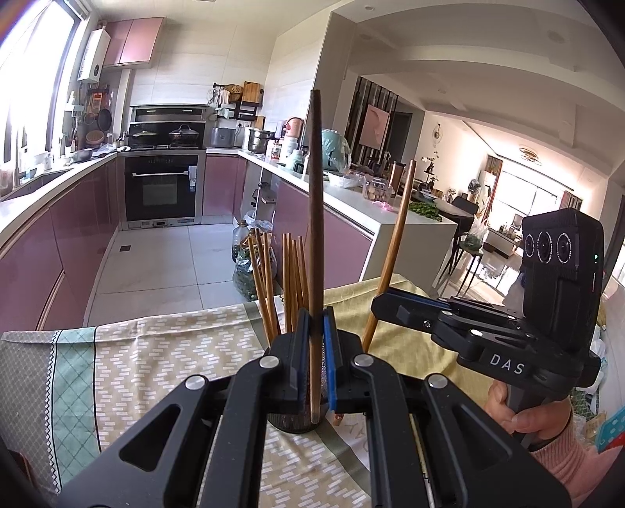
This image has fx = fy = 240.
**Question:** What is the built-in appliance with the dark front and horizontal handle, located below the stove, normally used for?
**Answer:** It is normally used for cooking food with heat, such as by baking or roasting.

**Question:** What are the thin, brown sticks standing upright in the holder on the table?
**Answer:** They appear to be wooden chopsticks.

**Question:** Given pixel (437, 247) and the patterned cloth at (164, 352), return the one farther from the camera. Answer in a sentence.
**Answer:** Comparing pixel (437, 247) with the patterned cloth at (164, 352), the object at greater depth is pixel (437, 247).

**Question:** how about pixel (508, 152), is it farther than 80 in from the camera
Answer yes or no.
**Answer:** Yes

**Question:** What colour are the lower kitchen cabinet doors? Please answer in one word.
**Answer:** Purple

